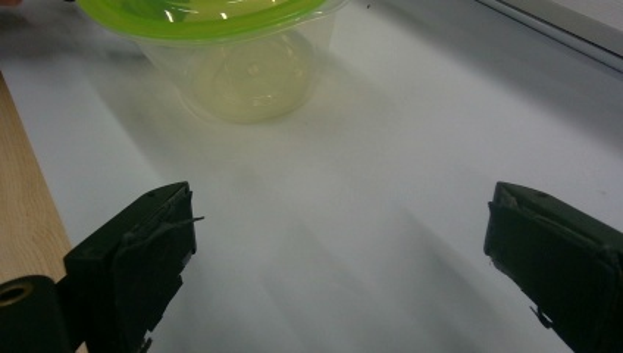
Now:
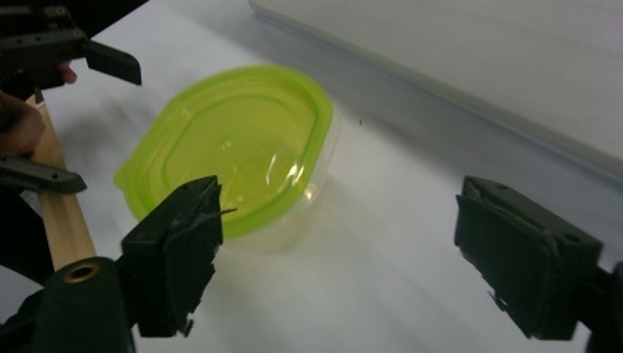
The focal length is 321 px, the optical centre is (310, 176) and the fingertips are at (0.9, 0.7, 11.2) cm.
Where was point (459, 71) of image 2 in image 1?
out of view
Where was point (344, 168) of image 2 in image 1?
[348, 47]
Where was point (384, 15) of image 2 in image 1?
out of view
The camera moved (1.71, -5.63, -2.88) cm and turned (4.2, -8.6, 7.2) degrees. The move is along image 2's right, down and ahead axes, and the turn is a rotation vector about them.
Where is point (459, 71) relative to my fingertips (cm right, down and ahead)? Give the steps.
In image 1: out of view, so can't triangulate
Depth by eye ≈ 20.0 cm
Right of the camera = (x - centre x) * depth / focal length = (459 - 310) * 20.0 / 321 = 9.3 cm
Down from the camera = (y - centre y) * depth / focal length = (71 - 176) * 20.0 / 321 = -6.5 cm
Offset = (right, down, depth) - fingertips = (9.3, -6.5, 20.0) - (0.9, 0.7, 11.2) = (8.4, -7.2, 8.8) cm
Between the fingers? no
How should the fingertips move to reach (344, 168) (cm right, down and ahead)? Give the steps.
In image 1: (348, 47)
Lens distortion: small
Corrected for the turn = (348, 47) rotated by (-4.2, 8.6, -7.2) degrees = (381, 64)
Parallax in y = 64 - 168 = -104 px
Pixels from centre = 64 - 176 = -112 px
Depth = (focal length * move down - pixels from centre * move ahead) / parallax = (321 * (-5.63) - (-112) * (-2.88)) / (-104) = (-1807.23 - 322.56) / (-104) = -2129.79 / (-104) = 20.5 cm
Right of the camera = (x - centre x) * depth / focal length = (344 - 310) * 20.5 / 321 = 2.2 cm
Down from the camera = (y - centre y) * depth / focal length = (168 - 176) * 20.5 / 321 = -0.5 cm
Offset = (right, down, depth) - fingertips = (2.2, -0.5, 20.5) - (0.9, 0.7, 11.2) = (1.3, -1.2, 9.3) cm
Between the fingers? no
